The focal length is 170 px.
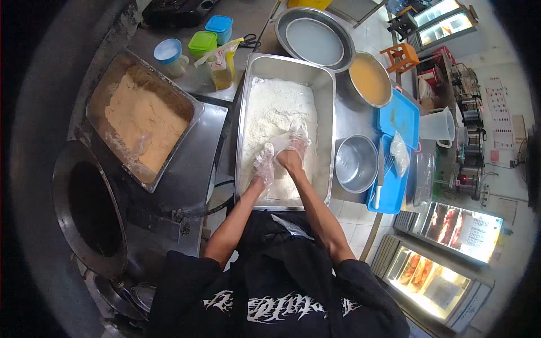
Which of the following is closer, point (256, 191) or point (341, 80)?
point (256, 191)

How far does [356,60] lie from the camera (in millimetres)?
592

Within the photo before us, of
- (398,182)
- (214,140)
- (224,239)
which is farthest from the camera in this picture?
(398,182)

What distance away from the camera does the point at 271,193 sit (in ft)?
1.982

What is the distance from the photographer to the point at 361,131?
74.6 centimetres

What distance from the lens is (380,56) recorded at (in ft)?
5.727

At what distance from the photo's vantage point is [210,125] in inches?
23.40

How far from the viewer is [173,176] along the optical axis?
0.568 meters

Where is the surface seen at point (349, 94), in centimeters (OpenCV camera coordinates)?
(37.1, -37.0, 76.3)

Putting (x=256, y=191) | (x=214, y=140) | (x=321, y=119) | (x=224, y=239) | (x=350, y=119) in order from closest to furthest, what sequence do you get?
(x=224, y=239)
(x=256, y=191)
(x=214, y=140)
(x=321, y=119)
(x=350, y=119)

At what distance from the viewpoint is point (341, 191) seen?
939mm

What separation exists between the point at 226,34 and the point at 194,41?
0.131 m

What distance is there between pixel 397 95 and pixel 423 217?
1.790 meters

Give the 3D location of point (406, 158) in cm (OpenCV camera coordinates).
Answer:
(68.6, -5.0, 71.8)

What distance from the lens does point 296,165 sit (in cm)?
51.8

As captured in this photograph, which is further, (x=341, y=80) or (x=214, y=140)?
(x=341, y=80)

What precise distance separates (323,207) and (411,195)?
3.055ft

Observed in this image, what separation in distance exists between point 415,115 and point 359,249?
5.384 feet

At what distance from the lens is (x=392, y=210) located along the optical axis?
2.745ft

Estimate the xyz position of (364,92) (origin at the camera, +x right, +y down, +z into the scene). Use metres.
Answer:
(0.393, -0.333, 0.637)

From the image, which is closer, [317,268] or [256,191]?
[317,268]

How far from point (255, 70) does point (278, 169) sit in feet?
1.389

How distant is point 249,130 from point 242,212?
297 mm
